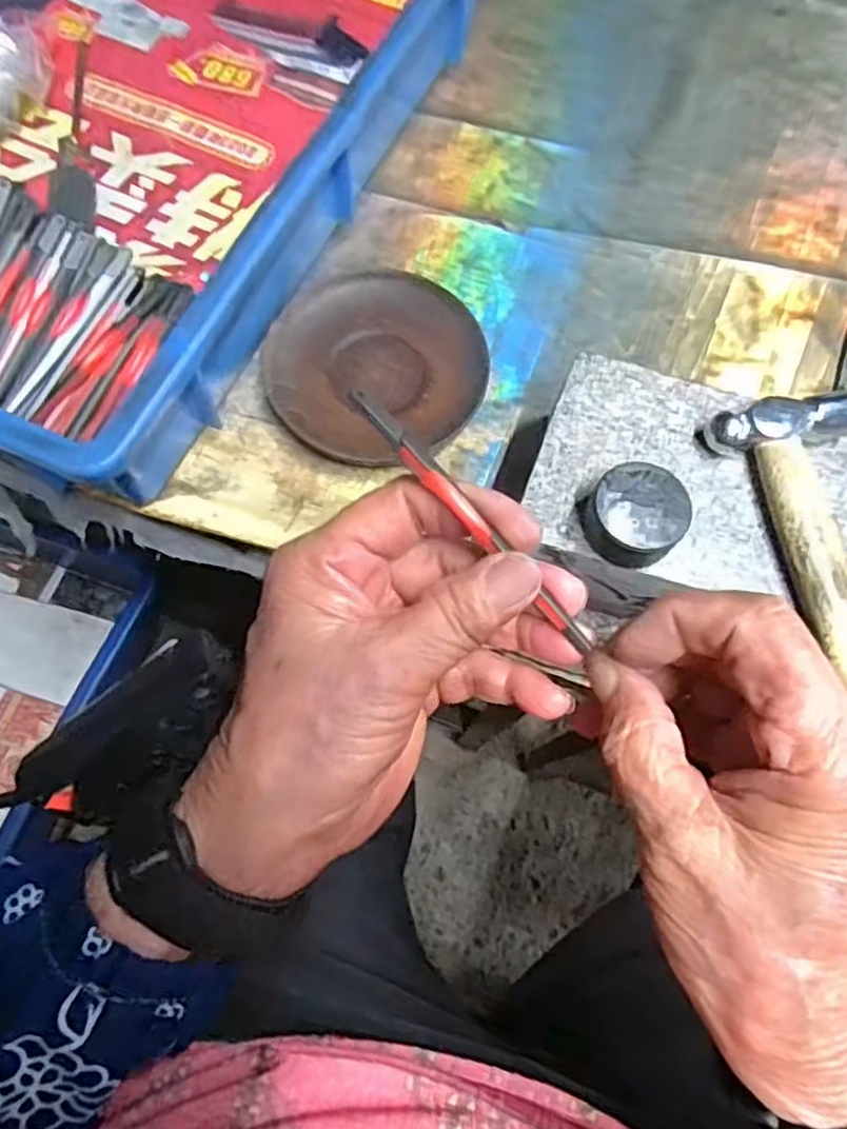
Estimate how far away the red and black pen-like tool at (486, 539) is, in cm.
21.0
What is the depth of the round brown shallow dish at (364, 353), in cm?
37.9
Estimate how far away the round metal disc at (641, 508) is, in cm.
28.5
